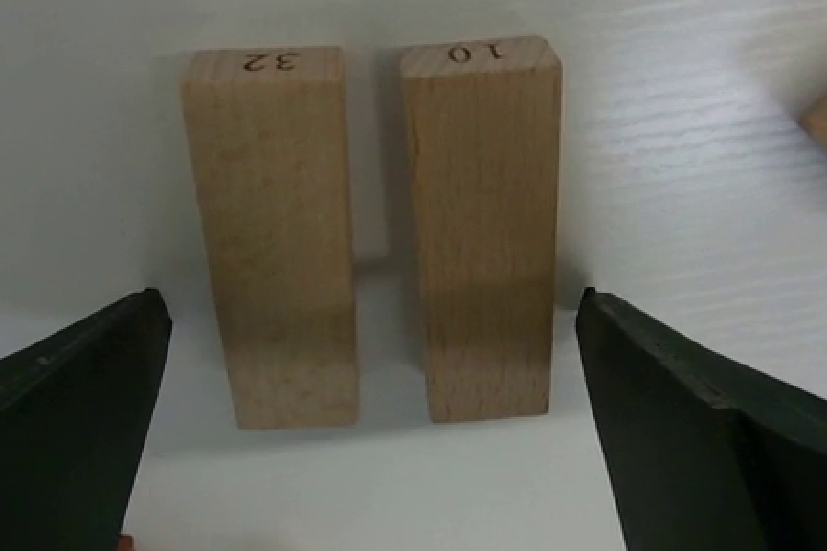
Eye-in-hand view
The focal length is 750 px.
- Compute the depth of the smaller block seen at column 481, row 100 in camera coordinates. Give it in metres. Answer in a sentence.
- Measured from the camera, the smaller block seen at column 481, row 100 is 0.116 metres away.
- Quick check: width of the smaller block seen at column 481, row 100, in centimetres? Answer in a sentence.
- The physical width of the smaller block seen at column 481, row 100 comes out to 2.4 centimetres.
